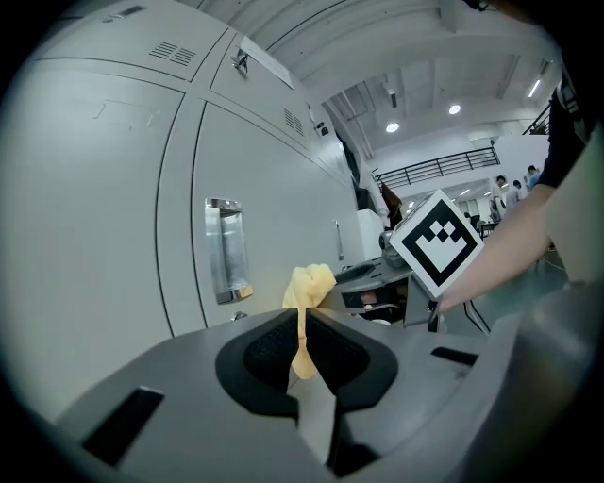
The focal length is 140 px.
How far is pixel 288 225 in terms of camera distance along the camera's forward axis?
8.69 inches

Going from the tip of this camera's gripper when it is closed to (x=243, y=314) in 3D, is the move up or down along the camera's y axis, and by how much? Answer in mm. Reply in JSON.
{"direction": "down", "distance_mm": 28}

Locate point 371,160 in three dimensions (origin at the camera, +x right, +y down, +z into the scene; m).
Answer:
(2.743, -3.072, 4.829)

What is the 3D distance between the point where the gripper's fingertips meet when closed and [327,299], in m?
0.057

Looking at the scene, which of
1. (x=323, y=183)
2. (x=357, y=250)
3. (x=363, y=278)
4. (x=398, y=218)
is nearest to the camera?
(x=363, y=278)

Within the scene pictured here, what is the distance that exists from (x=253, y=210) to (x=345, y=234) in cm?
31.9

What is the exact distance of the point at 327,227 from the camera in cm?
32.8

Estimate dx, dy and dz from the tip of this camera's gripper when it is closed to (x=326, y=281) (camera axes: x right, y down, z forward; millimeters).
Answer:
(20, -6, 43)

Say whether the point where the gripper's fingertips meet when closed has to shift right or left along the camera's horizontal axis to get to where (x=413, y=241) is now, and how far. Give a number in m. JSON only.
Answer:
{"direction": "right", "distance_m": 0.081}

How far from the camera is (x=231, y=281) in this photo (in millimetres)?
136

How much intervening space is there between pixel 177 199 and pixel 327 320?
158mm

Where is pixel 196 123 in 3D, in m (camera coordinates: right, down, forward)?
(-0.122, -0.136, 0.116)

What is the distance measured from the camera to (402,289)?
118 mm

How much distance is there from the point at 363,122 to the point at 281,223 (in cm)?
522.7

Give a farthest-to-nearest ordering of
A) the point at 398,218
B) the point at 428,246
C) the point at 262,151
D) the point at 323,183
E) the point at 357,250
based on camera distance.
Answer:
the point at 398,218 > the point at 357,250 > the point at 323,183 > the point at 262,151 > the point at 428,246

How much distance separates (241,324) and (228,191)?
0.138 meters

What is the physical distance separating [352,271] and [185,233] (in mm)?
205

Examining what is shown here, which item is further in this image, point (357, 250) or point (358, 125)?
point (358, 125)

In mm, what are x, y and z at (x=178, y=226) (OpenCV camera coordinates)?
(-107, -11, 103)

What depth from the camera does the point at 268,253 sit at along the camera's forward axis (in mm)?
182

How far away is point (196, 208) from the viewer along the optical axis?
0.386ft

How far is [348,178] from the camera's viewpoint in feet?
1.940

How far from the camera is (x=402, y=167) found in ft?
13.969

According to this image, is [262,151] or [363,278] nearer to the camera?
[363,278]

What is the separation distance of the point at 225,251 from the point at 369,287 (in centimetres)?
14.9

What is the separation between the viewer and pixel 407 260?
9.7cm
